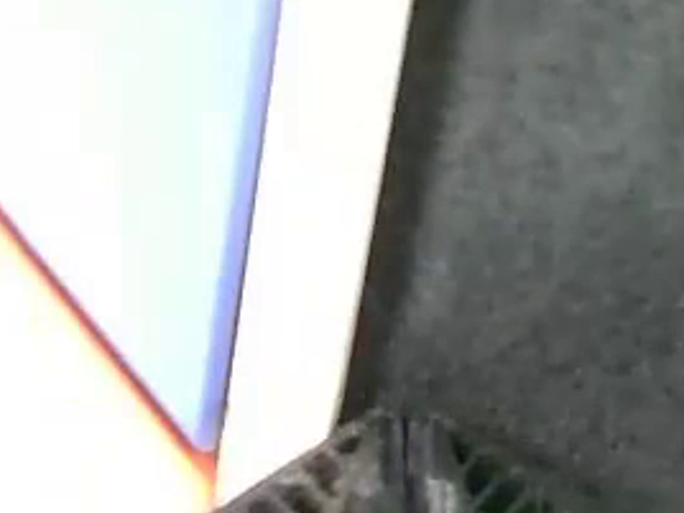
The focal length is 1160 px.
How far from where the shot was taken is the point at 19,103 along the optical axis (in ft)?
0.40

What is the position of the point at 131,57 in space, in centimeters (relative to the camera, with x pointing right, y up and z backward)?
(-2.1, 2.0, -11.8)

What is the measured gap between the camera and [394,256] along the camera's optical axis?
12.4 cm

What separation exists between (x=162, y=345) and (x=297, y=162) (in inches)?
0.99

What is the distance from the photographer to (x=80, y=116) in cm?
12.1

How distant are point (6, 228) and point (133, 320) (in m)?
0.02

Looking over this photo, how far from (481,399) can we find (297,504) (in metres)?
0.03

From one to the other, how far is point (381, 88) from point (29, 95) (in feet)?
0.12

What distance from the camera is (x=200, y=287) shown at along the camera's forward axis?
12.5 centimetres

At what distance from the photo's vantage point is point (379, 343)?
12.7 centimetres

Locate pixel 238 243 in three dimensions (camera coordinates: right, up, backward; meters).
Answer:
(-0.011, 0.001, -0.123)

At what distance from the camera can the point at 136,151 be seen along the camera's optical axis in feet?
0.40

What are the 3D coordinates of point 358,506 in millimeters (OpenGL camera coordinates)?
(2, -25, -117)

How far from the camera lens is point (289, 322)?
12.5cm

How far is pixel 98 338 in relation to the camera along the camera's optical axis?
5.03 inches

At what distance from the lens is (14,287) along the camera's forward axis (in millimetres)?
128

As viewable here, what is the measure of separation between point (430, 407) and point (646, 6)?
4.9 cm
